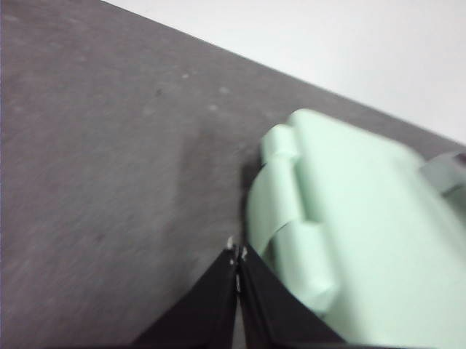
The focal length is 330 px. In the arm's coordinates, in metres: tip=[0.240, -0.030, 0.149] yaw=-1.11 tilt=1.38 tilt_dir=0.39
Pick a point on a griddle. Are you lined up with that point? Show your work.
Griddle: pixel (365, 233)
Spot straight below the gripper: below the picture
Error right in the picture: about 0.101 m
Error up in the picture: about 0.079 m
Picture right, in the arm's axes = (cos(yaw), sin(yaw)) = (cos(-1.11), sin(-1.11)) = (0.445, -0.896)
Picture up, in the arm's axes = (-sin(yaw), cos(yaw)) = (0.896, 0.445)
Move = error right * picture right + error up * picture up = 0.101 * (0.445, -0.896) + 0.079 * (0.896, 0.445) = (0.116, -0.055) m
New position = tip + move = (0.240, -0.030) + (0.116, -0.055) = (0.356, -0.085) m
Length of the move = sqrt(0.116^2 + (-0.055)^2) = 0.128 m
Lined up (within 0.02 m)? 0.128 >= 0.02, so no
